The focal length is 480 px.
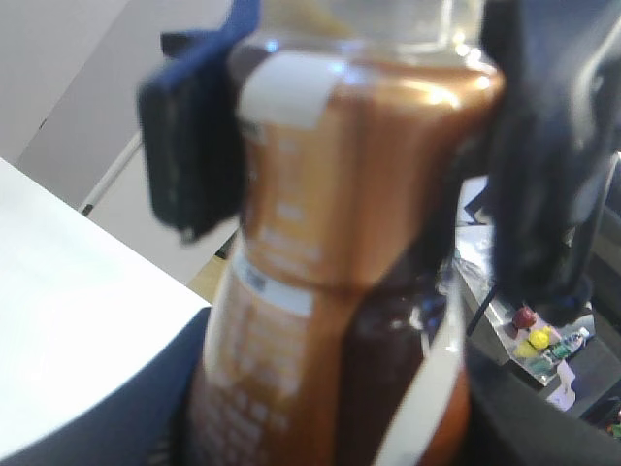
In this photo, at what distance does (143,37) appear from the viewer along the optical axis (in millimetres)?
1428

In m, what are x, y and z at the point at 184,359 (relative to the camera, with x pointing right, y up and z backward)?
(-0.024, -0.027, -0.091)

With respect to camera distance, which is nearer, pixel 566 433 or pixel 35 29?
pixel 566 433

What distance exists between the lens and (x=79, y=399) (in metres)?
0.44

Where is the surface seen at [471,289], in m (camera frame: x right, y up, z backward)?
(0.629, -0.286, -1.888)

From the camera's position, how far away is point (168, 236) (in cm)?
150.7

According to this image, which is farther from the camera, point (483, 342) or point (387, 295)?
point (483, 342)

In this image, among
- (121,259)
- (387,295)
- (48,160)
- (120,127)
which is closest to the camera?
(387,295)

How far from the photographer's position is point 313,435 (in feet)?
0.21

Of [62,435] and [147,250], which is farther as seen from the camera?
[147,250]

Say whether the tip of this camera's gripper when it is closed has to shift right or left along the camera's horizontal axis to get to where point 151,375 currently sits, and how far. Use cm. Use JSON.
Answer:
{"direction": "left", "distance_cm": 3.1}

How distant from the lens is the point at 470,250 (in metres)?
2.14

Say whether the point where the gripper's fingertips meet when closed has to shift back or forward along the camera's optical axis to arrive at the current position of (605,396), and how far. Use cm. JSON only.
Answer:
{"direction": "forward", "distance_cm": 26.7}

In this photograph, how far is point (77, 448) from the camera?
64 mm

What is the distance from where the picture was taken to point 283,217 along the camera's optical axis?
0.06 meters

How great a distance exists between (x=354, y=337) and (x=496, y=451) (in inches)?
1.16

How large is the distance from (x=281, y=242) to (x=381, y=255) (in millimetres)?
13

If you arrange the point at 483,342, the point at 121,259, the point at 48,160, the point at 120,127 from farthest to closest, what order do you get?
the point at 483,342, the point at 48,160, the point at 120,127, the point at 121,259

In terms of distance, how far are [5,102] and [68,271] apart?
133.9 centimetres

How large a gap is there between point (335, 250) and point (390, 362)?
18 mm

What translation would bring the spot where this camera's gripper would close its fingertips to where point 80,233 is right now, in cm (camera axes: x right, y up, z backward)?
(-29.3, 1.1, -48.4)

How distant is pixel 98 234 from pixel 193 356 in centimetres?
59.5

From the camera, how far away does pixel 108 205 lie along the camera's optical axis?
143.3 centimetres

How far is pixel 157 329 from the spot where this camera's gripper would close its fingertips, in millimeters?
501

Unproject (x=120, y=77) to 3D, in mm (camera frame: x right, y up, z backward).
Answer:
(-578, 425, -1458)

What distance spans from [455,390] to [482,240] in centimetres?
233.4

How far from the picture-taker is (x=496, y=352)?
1.66 meters
